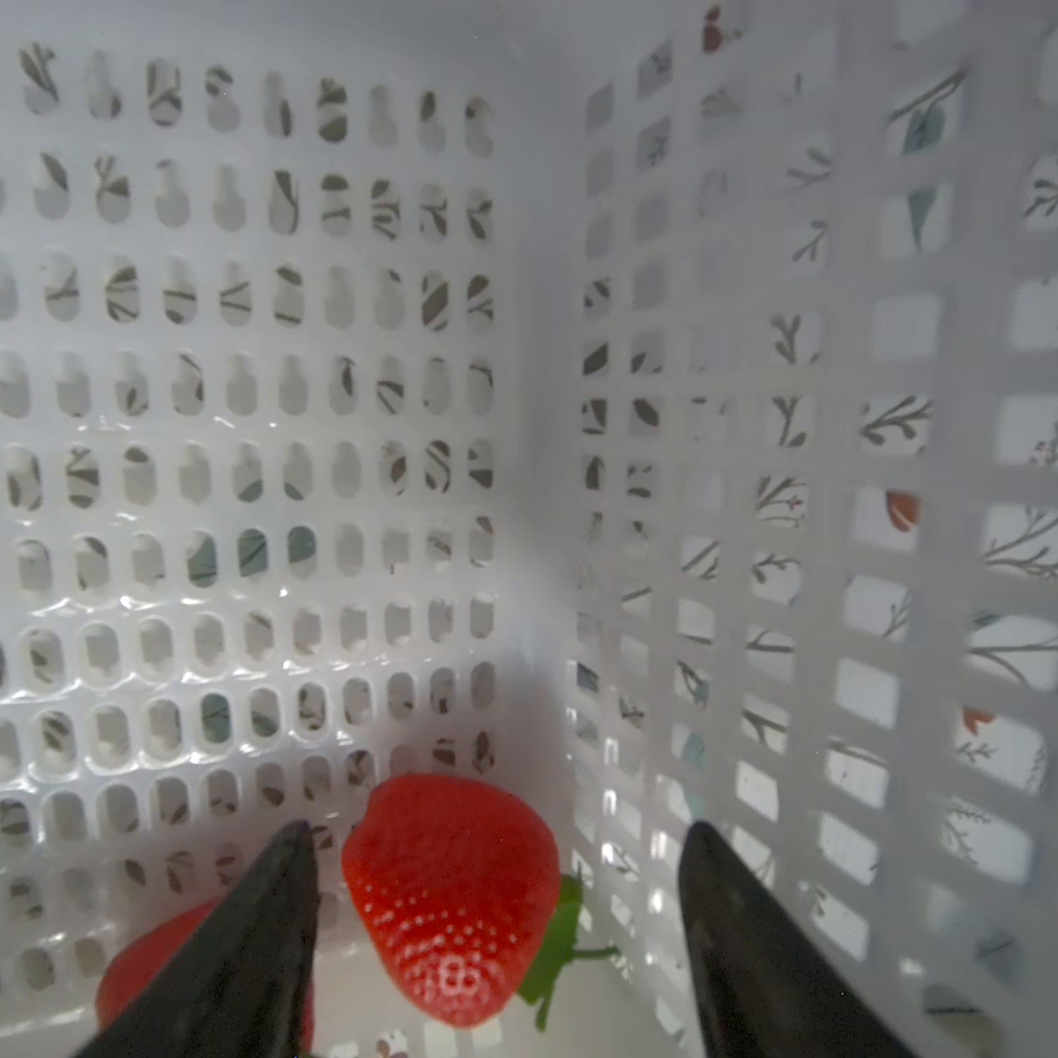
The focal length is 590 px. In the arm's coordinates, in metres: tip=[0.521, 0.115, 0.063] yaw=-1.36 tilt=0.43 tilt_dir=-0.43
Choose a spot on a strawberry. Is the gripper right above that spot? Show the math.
Strawberry: at (451, 896)
Where the gripper would land: (460, 732)
Offset right in the picture: about -0.006 m
Offset up in the picture: about -0.019 m
Picture right, in the arm's axes = (cos(yaw), sin(yaw)) = (cos(-1.36), sin(-1.36)) = (0.209, -0.978)
Picture up, in the arm's axes = (-sin(yaw), cos(yaw)) = (0.978, 0.209)
Move = offset right * picture right + offset up * picture up = -0.006 * (0.209, -0.978) + (-0.019) * (0.978, 0.209) = (-0.020, 0.002) m
New position = tip + move = (0.521, 0.115) + (-0.020, 0.002) = (0.501, 0.117) m
Length of the move = sqrt((-0.020)^2 + 0.002^2) = 0.02010 m
Lined up (within 0.02 m)? 0.02010 >= 0.02, so no
